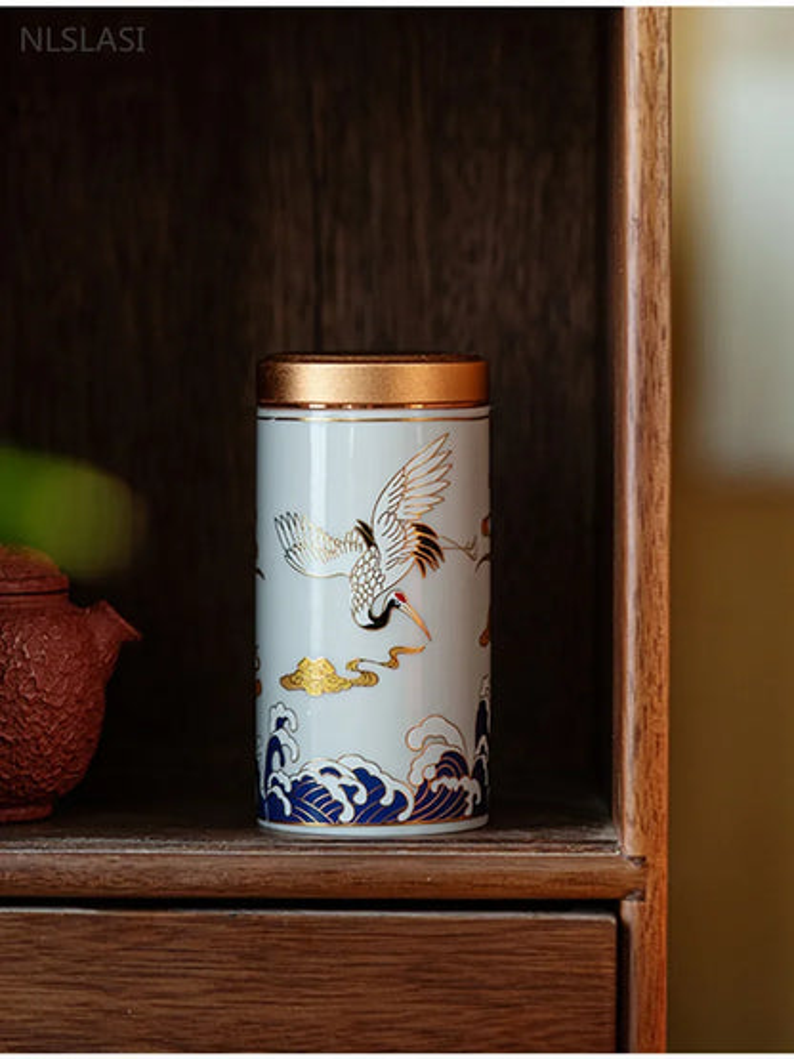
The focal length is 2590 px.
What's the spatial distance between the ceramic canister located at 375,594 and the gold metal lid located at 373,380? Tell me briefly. Approximately 60 mm.
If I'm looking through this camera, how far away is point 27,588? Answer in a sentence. It's about 758 mm away.
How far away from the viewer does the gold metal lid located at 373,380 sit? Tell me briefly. Maybe 730 mm.
